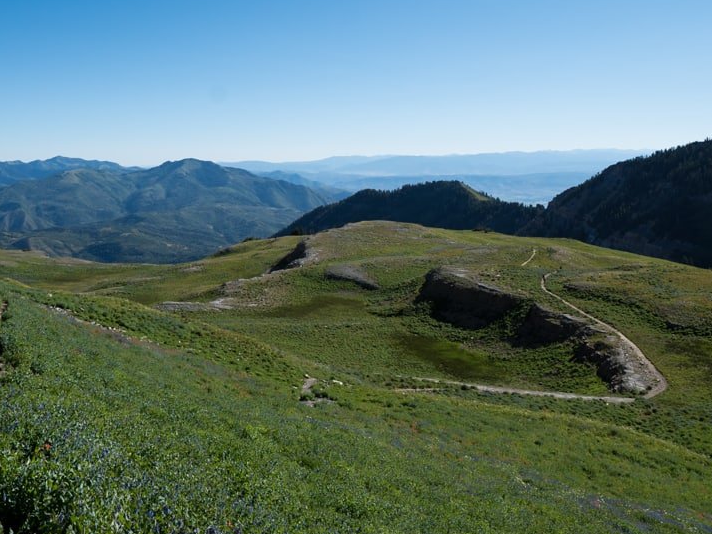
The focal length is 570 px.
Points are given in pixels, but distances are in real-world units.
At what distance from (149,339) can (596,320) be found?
49348mm

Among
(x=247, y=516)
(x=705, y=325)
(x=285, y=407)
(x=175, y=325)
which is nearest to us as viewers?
(x=247, y=516)

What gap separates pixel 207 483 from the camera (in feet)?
36.8

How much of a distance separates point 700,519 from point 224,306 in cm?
5695

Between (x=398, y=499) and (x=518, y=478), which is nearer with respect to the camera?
(x=398, y=499)

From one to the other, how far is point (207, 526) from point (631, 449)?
36682 mm

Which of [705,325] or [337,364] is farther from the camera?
[705,325]

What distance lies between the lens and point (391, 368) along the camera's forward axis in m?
59.1

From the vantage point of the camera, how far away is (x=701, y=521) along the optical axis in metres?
30.6

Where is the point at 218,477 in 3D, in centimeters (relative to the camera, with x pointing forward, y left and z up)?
(1228, 303, -432)

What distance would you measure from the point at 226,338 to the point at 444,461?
73.2 ft

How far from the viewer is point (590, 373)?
5892 cm

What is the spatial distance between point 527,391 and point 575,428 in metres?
12.1

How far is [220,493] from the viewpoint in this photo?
10.9 meters

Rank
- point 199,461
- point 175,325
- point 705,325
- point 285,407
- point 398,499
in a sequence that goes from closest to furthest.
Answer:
point 199,461 < point 398,499 < point 285,407 < point 175,325 < point 705,325

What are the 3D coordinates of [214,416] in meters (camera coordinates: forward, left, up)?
(20.21, 5.18, -5.13)

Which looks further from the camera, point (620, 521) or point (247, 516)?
point (620, 521)

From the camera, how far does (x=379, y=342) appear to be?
6664 cm

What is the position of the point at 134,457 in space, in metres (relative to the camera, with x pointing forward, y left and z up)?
(10.87, 4.35, -3.63)

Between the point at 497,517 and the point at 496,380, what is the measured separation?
38.4m

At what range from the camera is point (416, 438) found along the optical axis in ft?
106

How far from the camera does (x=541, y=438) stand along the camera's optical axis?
126 feet

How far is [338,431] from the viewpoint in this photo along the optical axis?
2660cm
